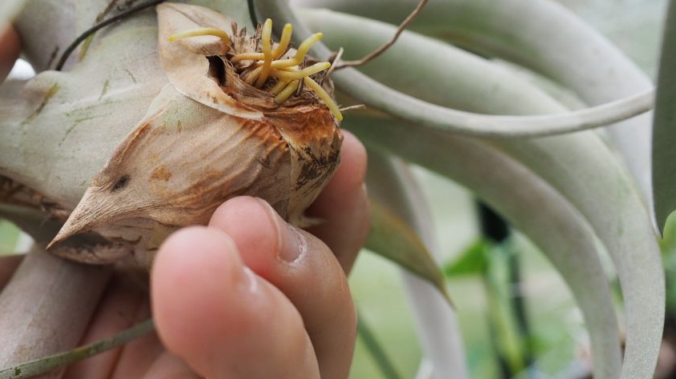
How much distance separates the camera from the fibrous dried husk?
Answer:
Approximately 14 centimeters.
